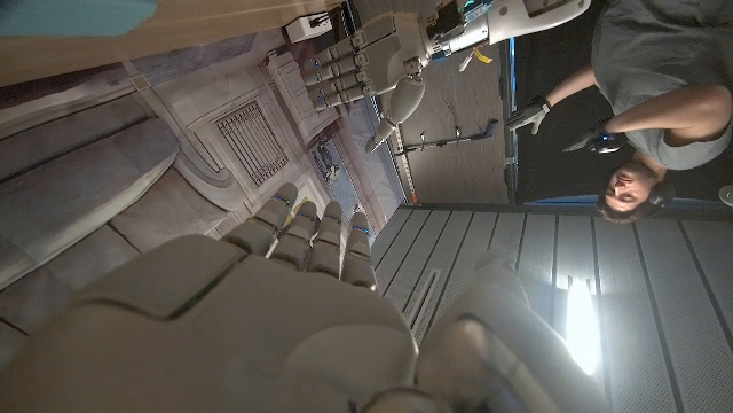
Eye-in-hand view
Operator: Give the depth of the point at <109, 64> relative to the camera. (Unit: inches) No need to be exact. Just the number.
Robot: 19
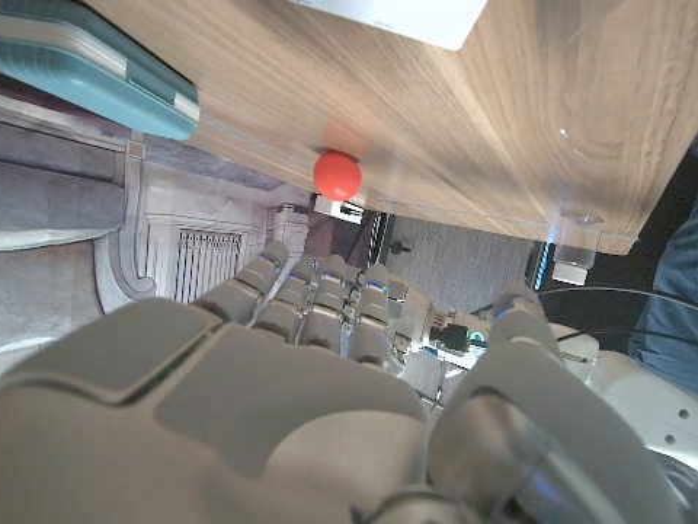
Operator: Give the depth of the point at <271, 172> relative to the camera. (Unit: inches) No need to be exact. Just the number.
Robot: 28
